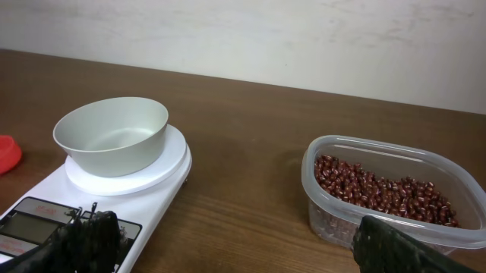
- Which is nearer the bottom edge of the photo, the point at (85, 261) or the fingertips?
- The point at (85, 261) is nearer the bottom of the photo than the fingertips.
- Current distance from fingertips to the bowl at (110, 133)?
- Estimated at 29.7 cm.
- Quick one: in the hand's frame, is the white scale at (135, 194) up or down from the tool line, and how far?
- You'd move 10.2 cm down.
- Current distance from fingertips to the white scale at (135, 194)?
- Estimated at 21.6 cm.
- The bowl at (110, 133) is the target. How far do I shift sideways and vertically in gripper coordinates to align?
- It's 17.8 cm left and 6.4 cm down.
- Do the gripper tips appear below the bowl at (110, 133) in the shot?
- Yes.
